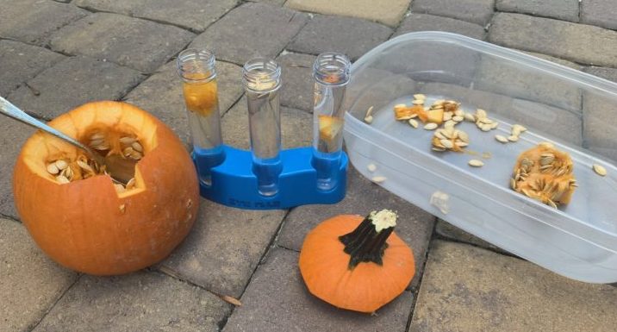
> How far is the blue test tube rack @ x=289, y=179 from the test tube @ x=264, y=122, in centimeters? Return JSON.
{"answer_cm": 7.8}
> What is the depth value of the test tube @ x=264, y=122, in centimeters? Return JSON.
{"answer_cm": 73.9}
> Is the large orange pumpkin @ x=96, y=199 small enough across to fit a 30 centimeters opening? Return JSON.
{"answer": true}
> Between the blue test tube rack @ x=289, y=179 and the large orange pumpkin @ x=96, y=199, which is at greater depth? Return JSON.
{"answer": "blue test tube rack"}
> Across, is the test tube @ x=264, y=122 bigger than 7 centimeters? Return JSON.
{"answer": false}
